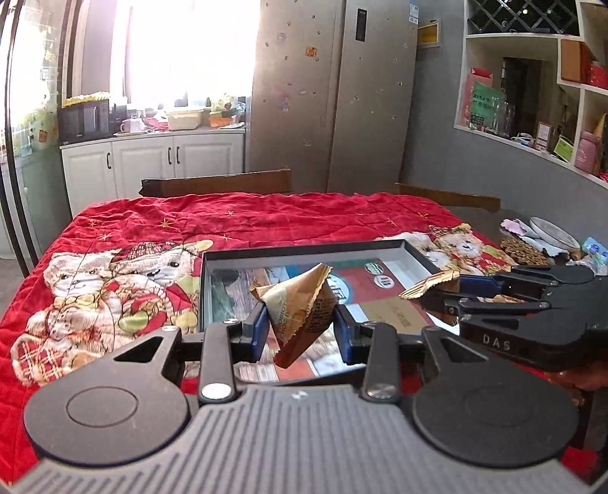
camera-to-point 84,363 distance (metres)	0.21
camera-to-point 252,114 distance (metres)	1.30
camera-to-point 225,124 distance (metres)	1.74
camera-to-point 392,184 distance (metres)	1.64
